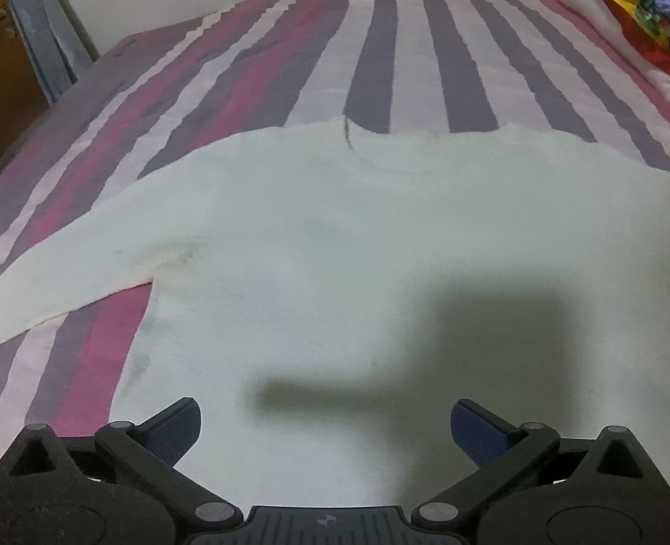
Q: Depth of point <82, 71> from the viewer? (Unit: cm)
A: 97 cm.
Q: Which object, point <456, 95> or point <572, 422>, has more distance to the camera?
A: Point <456, 95>.
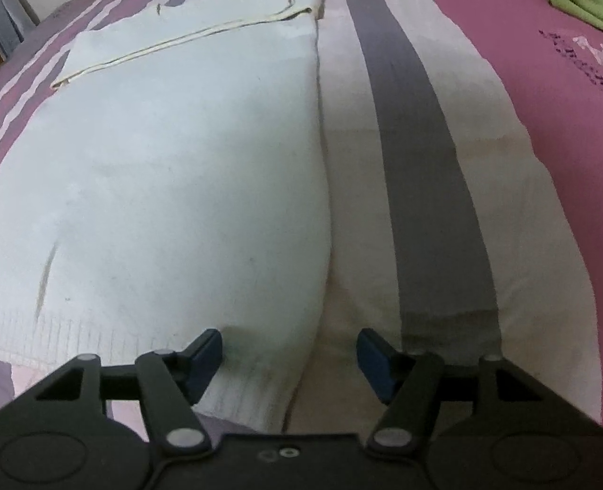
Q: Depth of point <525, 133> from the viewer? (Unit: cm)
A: 20 cm.
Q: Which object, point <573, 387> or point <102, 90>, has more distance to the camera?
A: Point <102, 90>.
